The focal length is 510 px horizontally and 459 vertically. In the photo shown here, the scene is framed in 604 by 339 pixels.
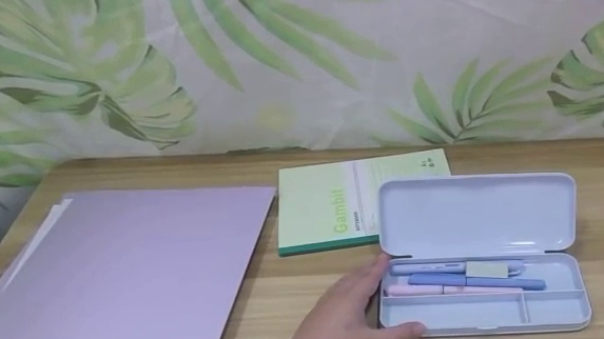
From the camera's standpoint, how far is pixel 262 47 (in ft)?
1.875

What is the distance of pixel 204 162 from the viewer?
0.713 meters

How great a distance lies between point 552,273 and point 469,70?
26.2 cm

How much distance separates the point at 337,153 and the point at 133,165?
0.263 meters

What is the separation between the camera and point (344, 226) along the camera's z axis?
57.8cm

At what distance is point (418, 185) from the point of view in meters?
0.515

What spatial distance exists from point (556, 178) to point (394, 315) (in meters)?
0.225

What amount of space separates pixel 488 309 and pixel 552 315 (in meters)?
0.063

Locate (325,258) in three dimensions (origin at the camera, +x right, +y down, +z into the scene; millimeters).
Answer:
(25, 106, 554)

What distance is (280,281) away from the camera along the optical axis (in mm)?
544

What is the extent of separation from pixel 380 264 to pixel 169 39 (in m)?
0.315

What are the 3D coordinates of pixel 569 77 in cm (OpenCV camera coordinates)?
(30.1, -12.1, 54.5)

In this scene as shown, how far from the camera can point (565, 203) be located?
0.475m

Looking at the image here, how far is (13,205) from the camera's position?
741mm

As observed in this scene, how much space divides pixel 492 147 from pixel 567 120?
0.103 meters

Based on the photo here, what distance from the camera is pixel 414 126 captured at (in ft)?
2.108

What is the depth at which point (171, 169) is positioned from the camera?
0.714 meters

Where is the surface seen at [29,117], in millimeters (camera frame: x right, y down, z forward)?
(-302, -62, 701)
